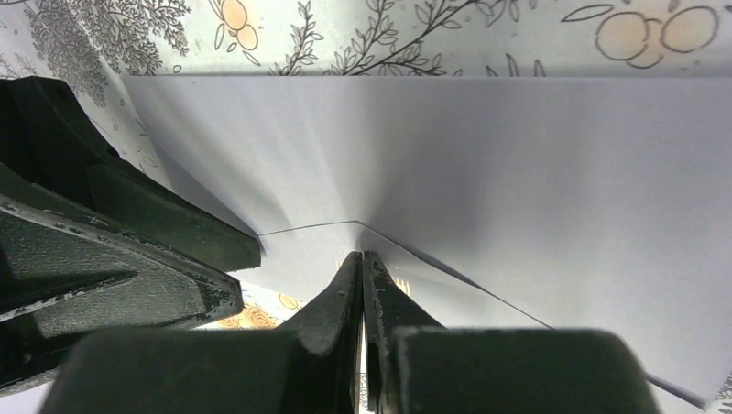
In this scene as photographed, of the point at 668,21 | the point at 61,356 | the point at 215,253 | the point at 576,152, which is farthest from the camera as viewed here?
the point at 215,253

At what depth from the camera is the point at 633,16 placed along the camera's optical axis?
0.251 feet

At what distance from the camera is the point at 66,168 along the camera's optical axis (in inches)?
6.54

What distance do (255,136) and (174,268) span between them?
0.179 feet

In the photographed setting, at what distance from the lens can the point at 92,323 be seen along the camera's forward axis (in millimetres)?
133

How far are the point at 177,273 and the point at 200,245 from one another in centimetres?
4.5

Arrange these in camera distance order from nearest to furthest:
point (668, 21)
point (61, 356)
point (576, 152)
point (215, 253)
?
1. point (668, 21)
2. point (576, 152)
3. point (61, 356)
4. point (215, 253)

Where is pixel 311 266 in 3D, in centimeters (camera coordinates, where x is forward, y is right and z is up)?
(17.4, -2.4, -2.6)

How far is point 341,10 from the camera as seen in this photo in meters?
0.10

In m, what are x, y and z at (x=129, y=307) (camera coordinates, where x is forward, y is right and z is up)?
(0.134, -0.081, -0.034)

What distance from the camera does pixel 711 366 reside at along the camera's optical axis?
10.6 centimetres

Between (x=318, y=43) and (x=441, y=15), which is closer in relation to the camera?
(x=441, y=15)

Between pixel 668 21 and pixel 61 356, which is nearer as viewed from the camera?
pixel 668 21

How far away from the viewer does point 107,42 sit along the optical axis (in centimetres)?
16.1

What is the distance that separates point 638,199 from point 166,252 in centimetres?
13.9

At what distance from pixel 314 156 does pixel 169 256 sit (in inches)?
2.34

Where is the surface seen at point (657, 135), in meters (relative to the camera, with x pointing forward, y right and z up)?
(0.085, 0.063, 0.016)

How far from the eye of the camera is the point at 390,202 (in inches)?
5.19

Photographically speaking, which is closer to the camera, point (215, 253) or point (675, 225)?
point (675, 225)

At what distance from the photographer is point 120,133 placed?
0.20 metres

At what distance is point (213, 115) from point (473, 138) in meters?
0.10

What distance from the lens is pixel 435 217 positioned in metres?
0.13

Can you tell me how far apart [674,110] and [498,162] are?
38mm
